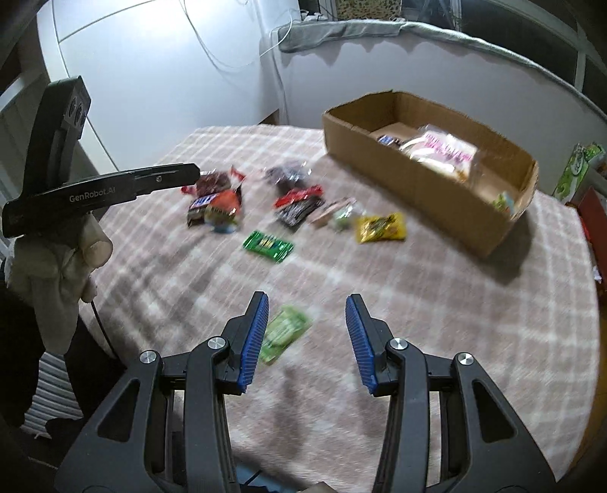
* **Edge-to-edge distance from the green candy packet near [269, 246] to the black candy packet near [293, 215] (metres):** 0.018 metres
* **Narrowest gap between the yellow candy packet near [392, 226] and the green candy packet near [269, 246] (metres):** 0.061 metres
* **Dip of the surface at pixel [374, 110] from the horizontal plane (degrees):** 79°
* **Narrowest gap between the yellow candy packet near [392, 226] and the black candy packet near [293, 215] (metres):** 0.047 metres
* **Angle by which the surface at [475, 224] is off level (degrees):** 85°
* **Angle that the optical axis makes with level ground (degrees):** 53°
